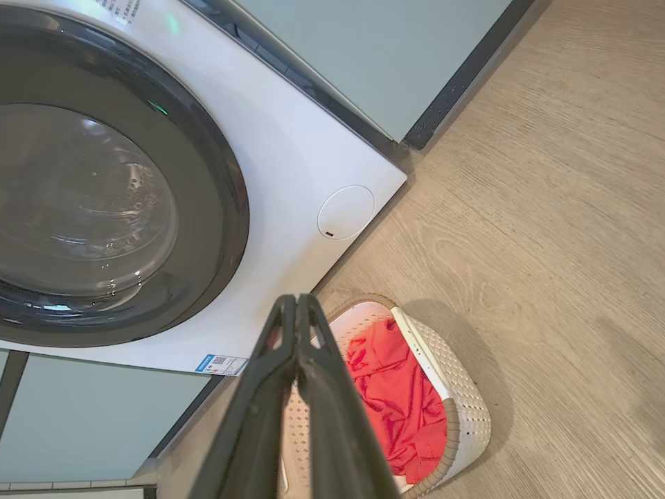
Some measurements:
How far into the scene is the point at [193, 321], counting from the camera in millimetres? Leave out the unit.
635
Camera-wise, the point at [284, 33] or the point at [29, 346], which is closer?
point at [284, 33]
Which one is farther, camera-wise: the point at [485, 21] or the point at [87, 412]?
point at [87, 412]
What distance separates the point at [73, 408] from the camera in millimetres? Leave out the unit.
669
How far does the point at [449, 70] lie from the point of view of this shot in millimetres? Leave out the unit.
545
